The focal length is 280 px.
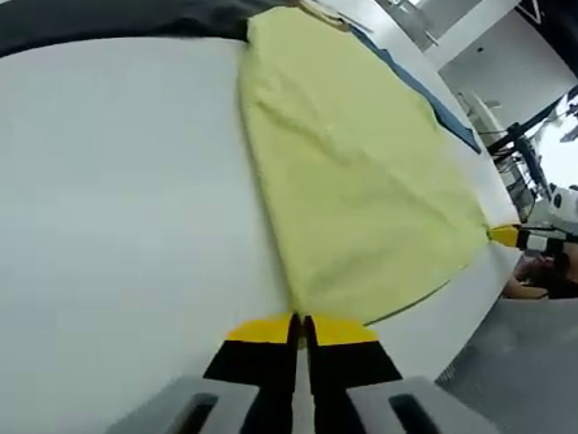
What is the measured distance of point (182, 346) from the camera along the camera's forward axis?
0.312 feet

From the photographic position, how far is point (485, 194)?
41.9cm

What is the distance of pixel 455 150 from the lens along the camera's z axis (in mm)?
408

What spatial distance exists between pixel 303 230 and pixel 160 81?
0.126 m

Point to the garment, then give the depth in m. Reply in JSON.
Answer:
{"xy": [351, 173], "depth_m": 0.196}

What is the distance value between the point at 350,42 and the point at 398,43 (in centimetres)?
38.6

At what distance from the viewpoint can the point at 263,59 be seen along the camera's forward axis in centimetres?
19.6

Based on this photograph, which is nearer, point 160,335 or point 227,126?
point 160,335

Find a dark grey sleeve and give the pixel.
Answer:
(78, 13)

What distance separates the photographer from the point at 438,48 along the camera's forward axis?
3153mm

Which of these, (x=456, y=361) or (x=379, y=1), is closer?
(x=456, y=361)

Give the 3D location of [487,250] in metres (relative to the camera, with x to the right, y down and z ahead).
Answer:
(0.282, 0.053, 0.314)

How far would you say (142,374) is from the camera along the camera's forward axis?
0.081m

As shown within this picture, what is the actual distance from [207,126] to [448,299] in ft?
0.771

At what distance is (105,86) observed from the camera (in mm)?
117

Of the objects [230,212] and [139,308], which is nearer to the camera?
[139,308]

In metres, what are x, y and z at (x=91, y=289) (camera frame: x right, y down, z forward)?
(-0.077, 0.030, 0.084)

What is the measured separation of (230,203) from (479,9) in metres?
4.677

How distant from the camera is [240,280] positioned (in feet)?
0.399
